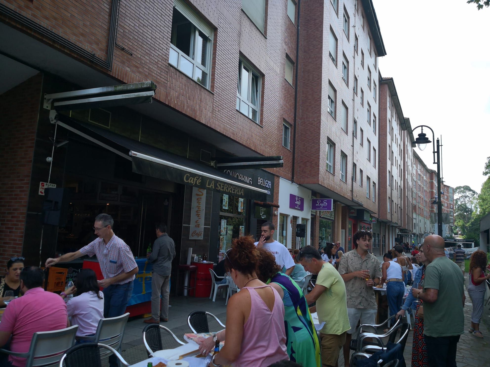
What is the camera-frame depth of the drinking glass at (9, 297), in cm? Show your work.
Edge pixels: (3, 301), (13, 292)
True span across the line of sight ~ 17.2 cm
Apparent span = sqrt((13 - 3)**2 + (301 - 292)**2) = 13 px
Focal length ~ 370 px
Distance from the camera = focal length * true span / apparent span = 370 * 17.2 / 13 = 489.5 cm
